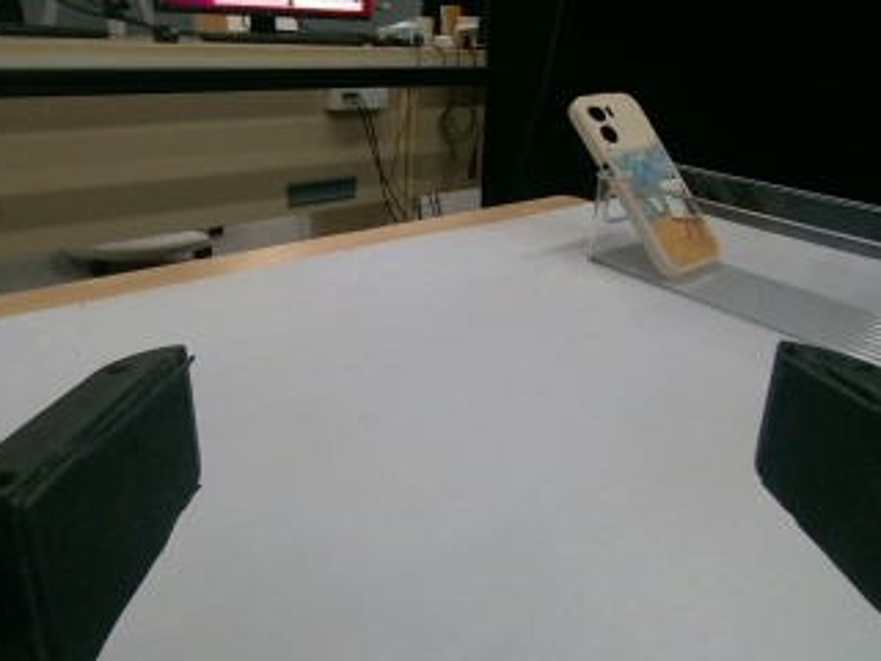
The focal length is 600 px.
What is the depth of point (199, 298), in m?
0.41
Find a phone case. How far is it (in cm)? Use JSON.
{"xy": [609, 119], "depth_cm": 49.3}
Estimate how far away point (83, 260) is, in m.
1.95
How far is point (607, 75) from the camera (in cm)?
131.1
